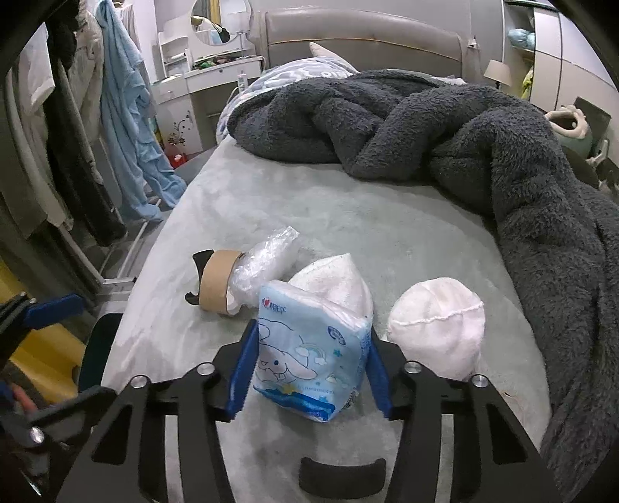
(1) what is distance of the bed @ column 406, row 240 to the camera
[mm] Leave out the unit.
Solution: 219
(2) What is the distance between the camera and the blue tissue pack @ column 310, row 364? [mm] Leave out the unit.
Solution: 111
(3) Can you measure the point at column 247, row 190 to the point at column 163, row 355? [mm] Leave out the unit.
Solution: 228
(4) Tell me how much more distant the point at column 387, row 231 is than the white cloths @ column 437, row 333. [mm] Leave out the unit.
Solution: 118
